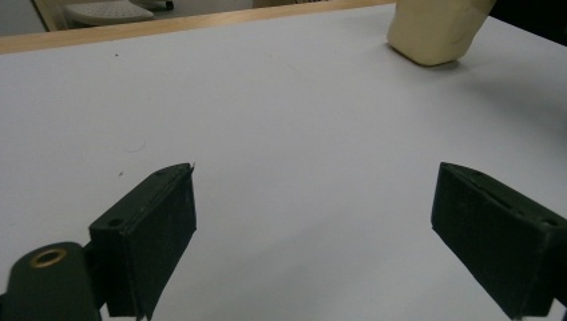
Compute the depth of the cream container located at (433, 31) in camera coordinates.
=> About 31.6 cm
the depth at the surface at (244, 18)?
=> About 44.1 cm
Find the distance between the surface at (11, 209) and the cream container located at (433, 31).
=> About 39.7 cm
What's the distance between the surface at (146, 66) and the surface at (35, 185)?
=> About 15.9 cm
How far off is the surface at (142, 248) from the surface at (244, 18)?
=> About 44.5 cm
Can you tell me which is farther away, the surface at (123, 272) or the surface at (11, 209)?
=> The surface at (11, 209)
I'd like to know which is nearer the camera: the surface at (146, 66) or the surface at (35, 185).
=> The surface at (35, 185)
